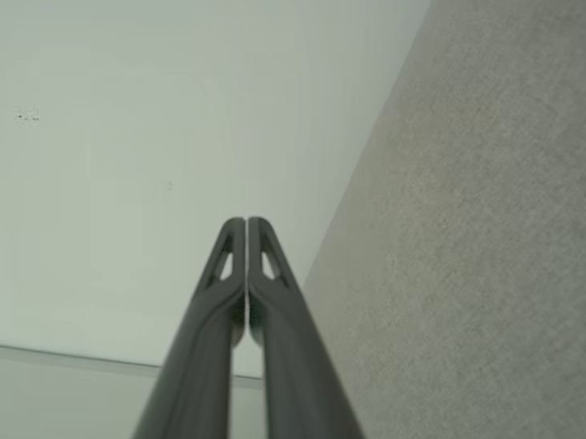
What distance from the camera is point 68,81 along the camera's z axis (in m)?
0.528

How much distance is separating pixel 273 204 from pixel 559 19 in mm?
529

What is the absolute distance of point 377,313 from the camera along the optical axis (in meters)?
0.332

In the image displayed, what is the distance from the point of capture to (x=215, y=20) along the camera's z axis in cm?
53.5

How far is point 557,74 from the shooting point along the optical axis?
0.199 m

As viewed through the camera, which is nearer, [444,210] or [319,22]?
[444,210]

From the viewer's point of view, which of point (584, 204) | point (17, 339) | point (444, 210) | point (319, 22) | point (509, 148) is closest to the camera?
point (584, 204)

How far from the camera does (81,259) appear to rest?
0.681 metres

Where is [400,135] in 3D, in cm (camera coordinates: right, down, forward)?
(9.3, -7.4, 35.3)

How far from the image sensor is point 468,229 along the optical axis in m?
0.242

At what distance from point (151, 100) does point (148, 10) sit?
126mm

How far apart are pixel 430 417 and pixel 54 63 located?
0.604 m

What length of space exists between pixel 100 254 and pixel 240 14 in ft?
1.557

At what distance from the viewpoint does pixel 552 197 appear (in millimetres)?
192

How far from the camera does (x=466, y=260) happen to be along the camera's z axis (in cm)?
23.9

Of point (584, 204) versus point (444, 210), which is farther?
point (444, 210)

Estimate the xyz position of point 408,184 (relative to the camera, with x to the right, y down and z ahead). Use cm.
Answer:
(9.0, -2.8, 32.0)

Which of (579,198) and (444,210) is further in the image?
(444,210)

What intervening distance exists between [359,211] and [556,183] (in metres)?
0.232

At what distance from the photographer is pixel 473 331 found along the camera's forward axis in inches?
8.85

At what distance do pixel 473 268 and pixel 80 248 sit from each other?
653mm

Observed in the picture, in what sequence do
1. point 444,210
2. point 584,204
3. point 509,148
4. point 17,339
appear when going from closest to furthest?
1. point 584,204
2. point 509,148
3. point 444,210
4. point 17,339

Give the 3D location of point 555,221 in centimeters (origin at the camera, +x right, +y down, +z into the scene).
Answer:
(11.7, 0.0, 18.8)
